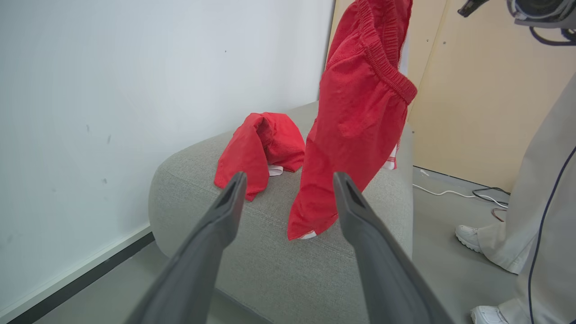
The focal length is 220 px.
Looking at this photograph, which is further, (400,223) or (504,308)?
(504,308)

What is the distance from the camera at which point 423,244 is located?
0.838 metres

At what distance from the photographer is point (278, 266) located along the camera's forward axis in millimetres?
364

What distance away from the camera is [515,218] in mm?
661

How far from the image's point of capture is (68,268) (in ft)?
1.518

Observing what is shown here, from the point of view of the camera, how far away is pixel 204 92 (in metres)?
0.669

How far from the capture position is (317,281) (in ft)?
1.124

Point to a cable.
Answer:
(460,194)

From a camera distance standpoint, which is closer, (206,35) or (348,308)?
(348,308)

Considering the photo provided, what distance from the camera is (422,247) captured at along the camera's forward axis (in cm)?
82.1

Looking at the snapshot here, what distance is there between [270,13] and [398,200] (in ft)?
2.651

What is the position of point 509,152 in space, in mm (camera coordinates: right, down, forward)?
(1265, -116, 1196)

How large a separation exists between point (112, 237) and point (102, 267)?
0.080 meters

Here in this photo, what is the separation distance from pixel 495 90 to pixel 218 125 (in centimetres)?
144.2

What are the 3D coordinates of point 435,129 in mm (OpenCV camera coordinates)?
(897, -263, 1318)

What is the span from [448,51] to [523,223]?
0.979 metres

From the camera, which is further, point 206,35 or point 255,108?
point 255,108

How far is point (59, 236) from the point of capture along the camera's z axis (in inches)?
17.04
